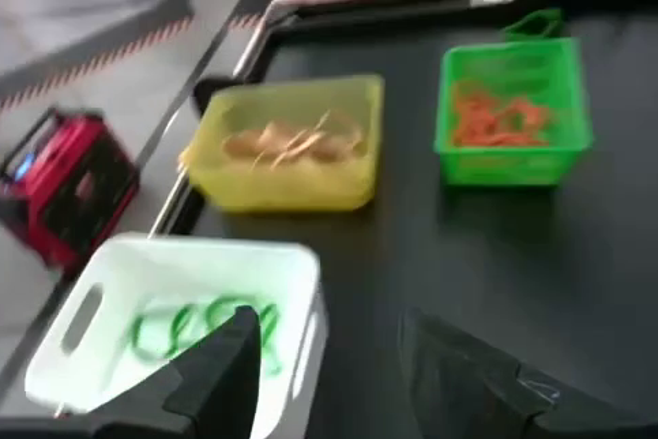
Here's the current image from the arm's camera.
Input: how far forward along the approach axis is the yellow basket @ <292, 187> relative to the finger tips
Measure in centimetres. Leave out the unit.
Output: 31.7
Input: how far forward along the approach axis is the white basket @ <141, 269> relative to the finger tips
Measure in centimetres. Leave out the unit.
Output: 25.5
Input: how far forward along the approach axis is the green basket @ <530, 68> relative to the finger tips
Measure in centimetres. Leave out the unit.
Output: 37.7
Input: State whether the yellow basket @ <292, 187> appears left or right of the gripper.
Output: left
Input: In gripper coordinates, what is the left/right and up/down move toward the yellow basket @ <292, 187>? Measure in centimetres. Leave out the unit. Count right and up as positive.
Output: [-1.1, -3.3]
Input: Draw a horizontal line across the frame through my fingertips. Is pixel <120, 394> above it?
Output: no
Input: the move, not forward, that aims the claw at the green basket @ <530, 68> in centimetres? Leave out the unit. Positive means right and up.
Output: [22.8, 7.5]
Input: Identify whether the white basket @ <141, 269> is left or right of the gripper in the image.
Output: left
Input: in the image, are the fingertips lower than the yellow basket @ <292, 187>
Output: yes
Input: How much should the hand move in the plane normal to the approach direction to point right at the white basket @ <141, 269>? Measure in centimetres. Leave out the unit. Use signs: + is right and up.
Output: [-14.1, -9.2]
